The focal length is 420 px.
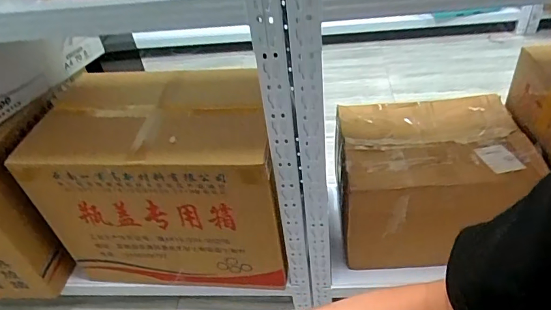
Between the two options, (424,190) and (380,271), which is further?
(380,271)

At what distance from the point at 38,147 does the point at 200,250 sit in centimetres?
49.0

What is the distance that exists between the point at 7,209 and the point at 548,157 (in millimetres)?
1353

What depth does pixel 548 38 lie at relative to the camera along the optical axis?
229.0 cm

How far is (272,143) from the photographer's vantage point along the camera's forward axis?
0.854m

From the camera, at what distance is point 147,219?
1073 millimetres

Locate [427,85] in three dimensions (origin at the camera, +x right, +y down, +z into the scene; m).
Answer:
(0.776, -0.354, 2.146)

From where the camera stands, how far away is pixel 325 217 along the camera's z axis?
0.966m

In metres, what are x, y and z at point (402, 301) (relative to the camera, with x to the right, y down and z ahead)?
(0.135, 0.155, 0.436)

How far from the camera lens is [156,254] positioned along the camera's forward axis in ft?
3.782

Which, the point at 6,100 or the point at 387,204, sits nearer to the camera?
the point at 387,204

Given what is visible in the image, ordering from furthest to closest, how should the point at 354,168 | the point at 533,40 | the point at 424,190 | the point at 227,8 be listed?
the point at 533,40 > the point at 354,168 > the point at 424,190 > the point at 227,8

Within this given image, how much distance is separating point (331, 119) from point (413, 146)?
100.3 cm

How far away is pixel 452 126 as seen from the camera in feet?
3.750

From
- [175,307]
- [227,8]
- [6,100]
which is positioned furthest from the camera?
[175,307]

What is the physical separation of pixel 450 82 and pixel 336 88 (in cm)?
58.2

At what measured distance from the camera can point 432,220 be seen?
103.0cm

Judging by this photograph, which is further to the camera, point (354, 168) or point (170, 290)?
point (170, 290)

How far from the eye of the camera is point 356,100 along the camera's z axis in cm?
219.0

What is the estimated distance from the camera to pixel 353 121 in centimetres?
122.5

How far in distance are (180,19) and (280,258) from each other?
0.628m

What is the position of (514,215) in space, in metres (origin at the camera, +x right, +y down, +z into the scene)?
(0.198, 0.050, 0.341)

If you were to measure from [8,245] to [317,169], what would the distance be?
891 millimetres
